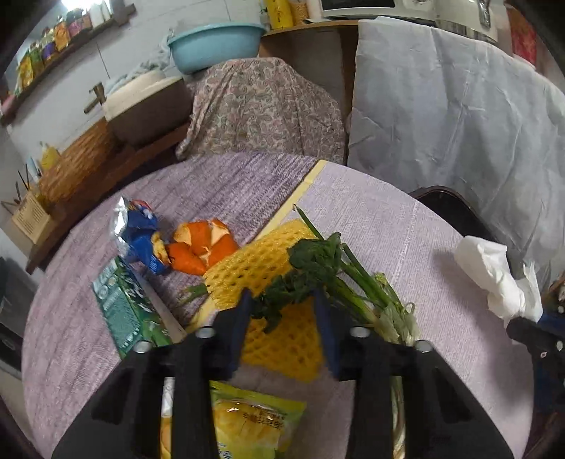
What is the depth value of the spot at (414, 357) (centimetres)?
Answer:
6.1
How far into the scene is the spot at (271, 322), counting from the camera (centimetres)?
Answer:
12.0
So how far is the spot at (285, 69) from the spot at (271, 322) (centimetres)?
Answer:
69.6
